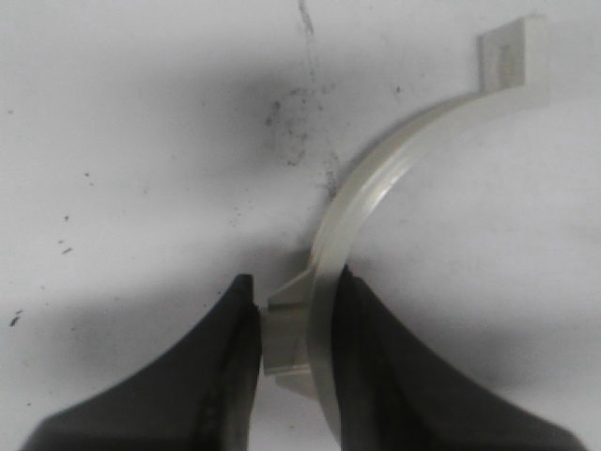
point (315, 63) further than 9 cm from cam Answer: yes
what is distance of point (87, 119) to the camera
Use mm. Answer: 128 mm
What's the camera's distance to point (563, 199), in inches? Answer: 5.4 in
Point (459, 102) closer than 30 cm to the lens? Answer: yes
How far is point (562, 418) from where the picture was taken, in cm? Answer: 14.7 cm
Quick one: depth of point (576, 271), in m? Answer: 0.141 m
